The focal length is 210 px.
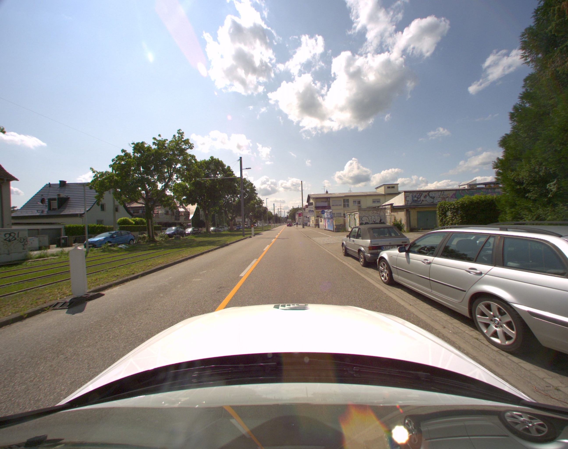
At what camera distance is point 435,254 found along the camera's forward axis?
359 cm

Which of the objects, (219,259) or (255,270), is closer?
(255,270)

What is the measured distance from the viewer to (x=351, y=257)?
887 centimetres

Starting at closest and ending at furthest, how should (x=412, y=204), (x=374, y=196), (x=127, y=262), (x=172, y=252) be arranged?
(x=127, y=262) → (x=172, y=252) → (x=412, y=204) → (x=374, y=196)

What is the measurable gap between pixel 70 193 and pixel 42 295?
39093 mm

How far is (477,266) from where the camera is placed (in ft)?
9.24

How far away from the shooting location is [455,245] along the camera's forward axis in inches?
137

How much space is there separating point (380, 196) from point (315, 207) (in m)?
16.3

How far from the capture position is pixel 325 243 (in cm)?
1524

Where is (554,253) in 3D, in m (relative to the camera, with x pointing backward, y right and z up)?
(-2.11, 2.64, -0.30)

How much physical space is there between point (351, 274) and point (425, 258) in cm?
277

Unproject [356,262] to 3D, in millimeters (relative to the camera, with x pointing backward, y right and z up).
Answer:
(-8071, 2591, -1453)

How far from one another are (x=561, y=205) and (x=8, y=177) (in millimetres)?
37731

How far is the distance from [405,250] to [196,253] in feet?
35.0

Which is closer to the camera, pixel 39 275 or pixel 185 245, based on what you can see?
pixel 39 275

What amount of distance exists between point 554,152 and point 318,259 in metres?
7.87

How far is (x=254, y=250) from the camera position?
471 inches

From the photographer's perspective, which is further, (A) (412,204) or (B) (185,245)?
(A) (412,204)

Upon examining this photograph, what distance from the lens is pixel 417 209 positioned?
79.1 ft

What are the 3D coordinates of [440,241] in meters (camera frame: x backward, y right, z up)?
(-3.57, 2.56, -0.29)

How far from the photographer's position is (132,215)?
3881 cm

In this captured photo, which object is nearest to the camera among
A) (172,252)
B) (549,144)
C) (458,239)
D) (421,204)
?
(458,239)

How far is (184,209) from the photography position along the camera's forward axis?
188 feet
